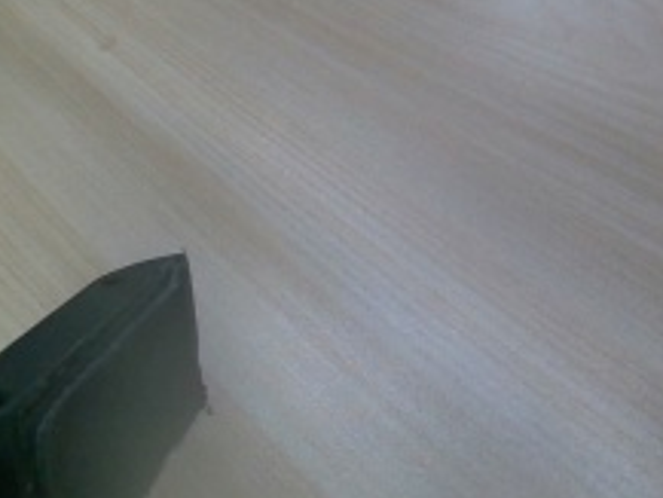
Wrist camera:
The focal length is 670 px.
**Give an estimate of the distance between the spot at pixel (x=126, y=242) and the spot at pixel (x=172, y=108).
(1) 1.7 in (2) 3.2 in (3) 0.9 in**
1

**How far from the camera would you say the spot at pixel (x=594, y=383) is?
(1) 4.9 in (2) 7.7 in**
1

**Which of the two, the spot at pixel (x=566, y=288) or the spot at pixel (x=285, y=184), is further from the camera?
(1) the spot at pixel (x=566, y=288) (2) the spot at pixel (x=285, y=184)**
2

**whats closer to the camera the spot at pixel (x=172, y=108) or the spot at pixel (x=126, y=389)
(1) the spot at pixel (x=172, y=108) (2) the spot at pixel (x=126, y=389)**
2

